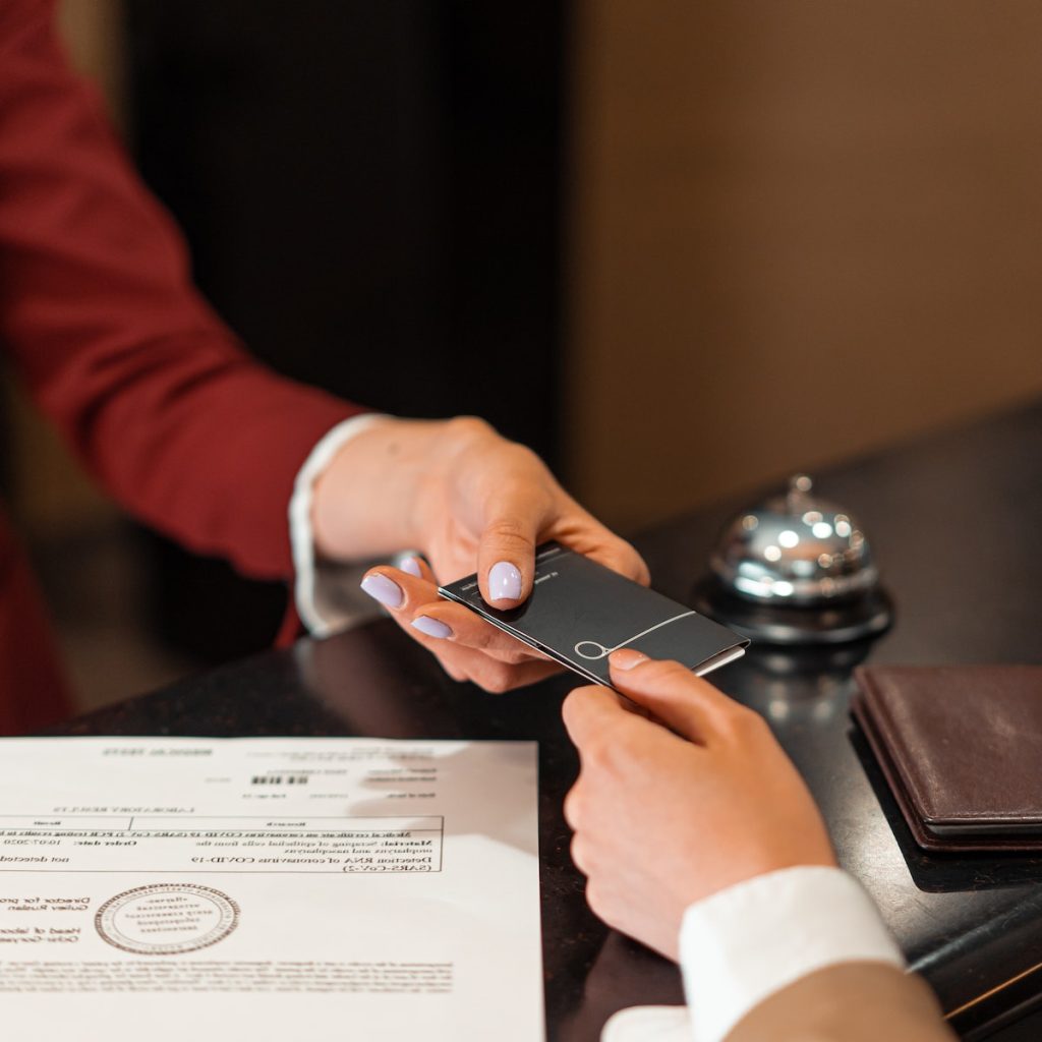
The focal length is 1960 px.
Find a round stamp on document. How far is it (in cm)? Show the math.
Pixel: (167, 918)
Endpoints: (94, 923), (237, 914)
Span in the image = √((237 − 94)² + (923 − 914)²) = 143 px
Actual span ≈ 4.5 cm
Depth = focal length × actual span / span in the image = 1960 × 4.5 / 143 = 61.7 cm
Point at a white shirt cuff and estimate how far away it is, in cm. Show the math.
Pixel: (304, 521)
Endpoints: (300, 619), (338, 423)
Span in the image = √((338 − 300)² + (619 − 423)²) = 200 px
Actual span ≈ 8.9 cm
Depth = focal length × actual span / span in the image = 1960 × 8.9 / 200 = 87.2 cm
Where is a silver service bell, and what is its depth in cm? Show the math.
Pixel: (795, 574)
Endpoints: (711, 556), (888, 599)
Span in the image = √((888 − 711)² + (599 − 556)²) = 182 px
Actual span ≈ 7.3 cm
Depth = focal length × actual span / span in the image = 1960 × 7.3 / 182 = 78.6 cm
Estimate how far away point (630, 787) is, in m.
0.598
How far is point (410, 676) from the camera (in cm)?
76.6
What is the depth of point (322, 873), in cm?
63.5
